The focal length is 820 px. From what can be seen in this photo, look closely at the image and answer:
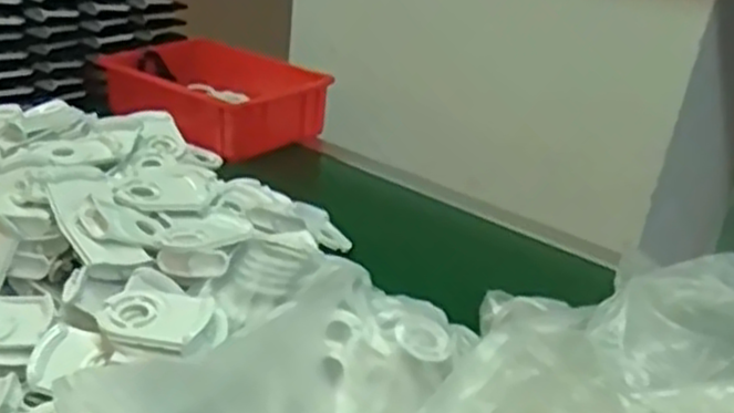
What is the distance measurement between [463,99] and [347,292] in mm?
1115

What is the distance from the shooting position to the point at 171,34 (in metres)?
1.37

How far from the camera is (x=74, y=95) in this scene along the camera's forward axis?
4.191ft

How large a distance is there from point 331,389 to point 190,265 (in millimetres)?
155

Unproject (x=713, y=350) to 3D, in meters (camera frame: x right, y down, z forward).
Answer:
(0.214, 0.091, 0.528)

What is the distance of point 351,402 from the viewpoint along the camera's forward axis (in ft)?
1.89

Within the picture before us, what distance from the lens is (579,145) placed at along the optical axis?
5.339ft

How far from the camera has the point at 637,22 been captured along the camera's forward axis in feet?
5.03

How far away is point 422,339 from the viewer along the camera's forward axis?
23.94 inches

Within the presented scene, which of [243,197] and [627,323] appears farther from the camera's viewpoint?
[243,197]

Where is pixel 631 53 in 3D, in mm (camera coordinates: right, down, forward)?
(467, -269, 1551)

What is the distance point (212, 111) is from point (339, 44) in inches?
27.11

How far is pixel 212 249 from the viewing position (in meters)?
0.65

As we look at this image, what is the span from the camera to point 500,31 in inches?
64.48

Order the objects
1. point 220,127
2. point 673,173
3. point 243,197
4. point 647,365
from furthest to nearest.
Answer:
point 673,173 → point 220,127 → point 243,197 → point 647,365

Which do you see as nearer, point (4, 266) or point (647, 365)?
point (647, 365)

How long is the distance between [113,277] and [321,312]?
0.17 metres

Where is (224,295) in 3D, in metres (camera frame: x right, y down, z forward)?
(-0.117, 0.073, 0.657)

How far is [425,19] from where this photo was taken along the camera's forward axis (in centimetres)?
166.7

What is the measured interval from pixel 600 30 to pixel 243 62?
66.1 centimetres

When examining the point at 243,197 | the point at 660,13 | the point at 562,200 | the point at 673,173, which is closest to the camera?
the point at 243,197

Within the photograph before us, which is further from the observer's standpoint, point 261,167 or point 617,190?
point 617,190
